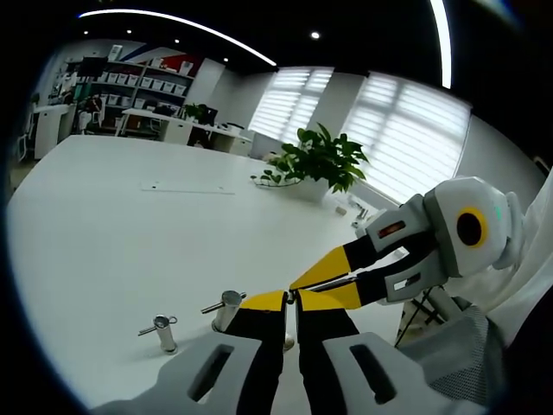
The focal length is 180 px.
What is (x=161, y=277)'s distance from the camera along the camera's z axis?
19.0cm

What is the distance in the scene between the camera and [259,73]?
3.823m

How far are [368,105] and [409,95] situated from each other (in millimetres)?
696

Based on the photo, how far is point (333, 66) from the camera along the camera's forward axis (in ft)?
8.388

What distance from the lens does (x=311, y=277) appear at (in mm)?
124

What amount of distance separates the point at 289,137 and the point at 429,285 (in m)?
3.386

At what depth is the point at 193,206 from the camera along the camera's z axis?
38.7cm

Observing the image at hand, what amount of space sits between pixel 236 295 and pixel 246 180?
2.083 feet

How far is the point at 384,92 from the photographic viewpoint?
207.7cm

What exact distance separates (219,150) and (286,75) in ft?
7.454

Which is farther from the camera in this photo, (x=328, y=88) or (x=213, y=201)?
(x=328, y=88)

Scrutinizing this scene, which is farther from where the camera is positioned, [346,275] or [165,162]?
[165,162]

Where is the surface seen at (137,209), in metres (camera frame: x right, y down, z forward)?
(-0.298, -0.004, 0.272)

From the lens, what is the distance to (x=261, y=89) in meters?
3.738

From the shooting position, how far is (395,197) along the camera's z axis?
208.6cm

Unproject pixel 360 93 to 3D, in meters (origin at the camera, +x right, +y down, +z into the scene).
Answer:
(1.126, -1.851, 2.301)

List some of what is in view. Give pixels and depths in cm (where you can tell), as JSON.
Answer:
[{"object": "thin cotter pin", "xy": [289, 295]}, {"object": "potted plant", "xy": [319, 164], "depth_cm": 78.1}]

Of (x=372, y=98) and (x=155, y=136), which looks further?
(x=155, y=136)
